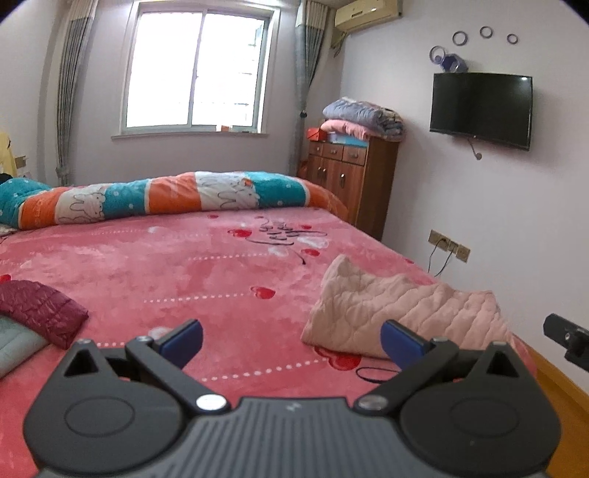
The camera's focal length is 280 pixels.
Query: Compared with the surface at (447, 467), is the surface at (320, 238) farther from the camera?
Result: yes
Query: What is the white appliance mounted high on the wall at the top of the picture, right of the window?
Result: It is an air conditioner.
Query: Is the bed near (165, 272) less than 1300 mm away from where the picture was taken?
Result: yes
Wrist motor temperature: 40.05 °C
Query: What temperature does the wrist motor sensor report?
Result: 40.05 °C
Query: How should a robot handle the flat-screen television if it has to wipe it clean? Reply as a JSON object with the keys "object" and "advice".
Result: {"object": "television", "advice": "Wipe the screen gently with a soft dry cloth and avoid pressing on it or pulling it from its mount."}
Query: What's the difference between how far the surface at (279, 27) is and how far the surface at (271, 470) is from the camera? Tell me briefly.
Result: by 1887 mm
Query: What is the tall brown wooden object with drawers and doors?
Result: It is a wooden cabinet.
